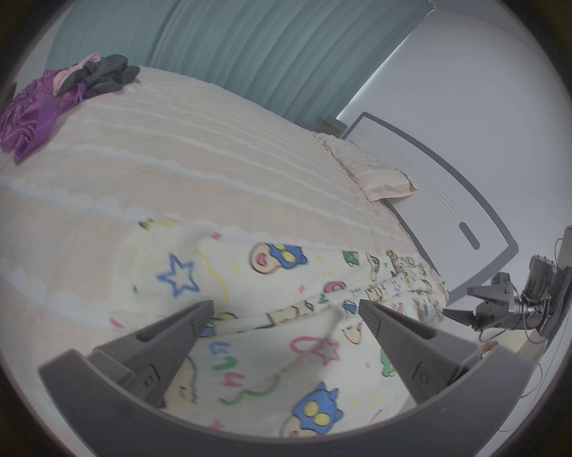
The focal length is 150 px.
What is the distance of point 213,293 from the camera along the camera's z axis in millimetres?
92

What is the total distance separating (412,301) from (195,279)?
1.055ft

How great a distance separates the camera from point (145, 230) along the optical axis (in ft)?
0.289

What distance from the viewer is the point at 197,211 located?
0.129 meters

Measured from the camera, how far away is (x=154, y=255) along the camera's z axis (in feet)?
0.274

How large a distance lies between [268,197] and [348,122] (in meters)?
1.551

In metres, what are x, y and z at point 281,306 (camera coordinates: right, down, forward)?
(-0.002, 0.057, 0.107)

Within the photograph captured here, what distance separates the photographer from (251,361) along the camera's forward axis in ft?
0.226

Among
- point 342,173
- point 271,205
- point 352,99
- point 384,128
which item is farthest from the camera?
point 352,99

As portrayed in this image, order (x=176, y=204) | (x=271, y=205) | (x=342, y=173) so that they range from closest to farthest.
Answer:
(x=176, y=204), (x=271, y=205), (x=342, y=173)

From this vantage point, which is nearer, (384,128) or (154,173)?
(154,173)

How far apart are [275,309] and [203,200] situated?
11.8 centimetres

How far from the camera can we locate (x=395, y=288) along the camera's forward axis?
0.196 m

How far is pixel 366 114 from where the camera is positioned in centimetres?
105.1

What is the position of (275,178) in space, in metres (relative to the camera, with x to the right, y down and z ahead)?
(-0.017, -0.083, 0.249)

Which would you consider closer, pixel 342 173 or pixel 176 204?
pixel 176 204

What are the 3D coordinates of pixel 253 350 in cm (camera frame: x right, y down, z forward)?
(-1.9, 7.1, 7.4)

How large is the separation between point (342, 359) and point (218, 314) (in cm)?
10.2

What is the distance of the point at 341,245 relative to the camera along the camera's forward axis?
0.230 metres

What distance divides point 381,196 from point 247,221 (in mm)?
760

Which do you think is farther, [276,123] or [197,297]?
[276,123]

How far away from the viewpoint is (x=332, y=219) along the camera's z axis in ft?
0.887

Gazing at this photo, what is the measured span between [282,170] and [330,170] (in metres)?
0.323
